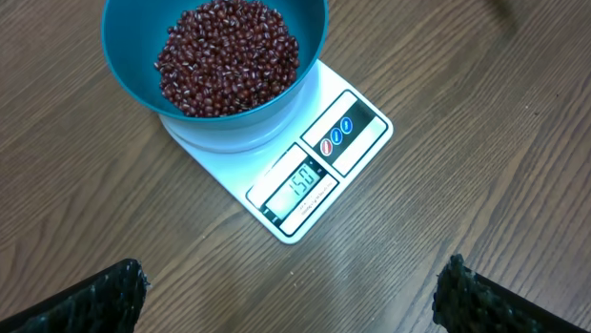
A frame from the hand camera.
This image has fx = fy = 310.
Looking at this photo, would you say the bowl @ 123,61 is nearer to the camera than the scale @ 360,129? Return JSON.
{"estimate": true}
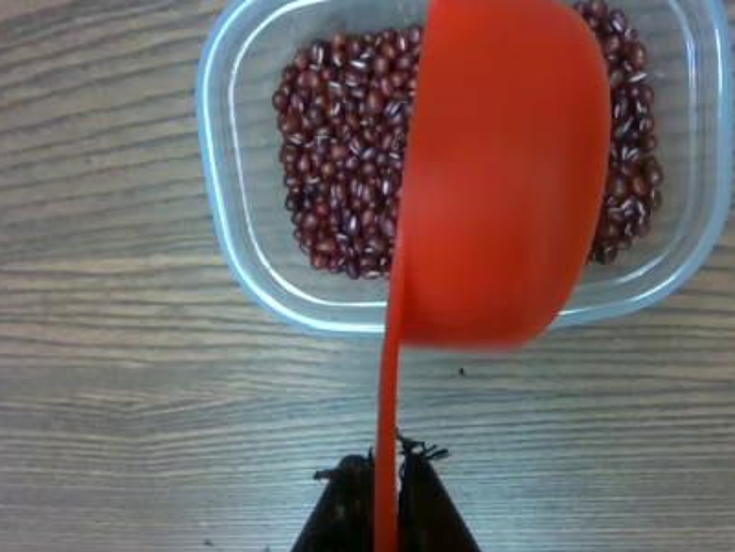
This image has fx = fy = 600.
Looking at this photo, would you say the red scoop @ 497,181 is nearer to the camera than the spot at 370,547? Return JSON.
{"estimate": false}
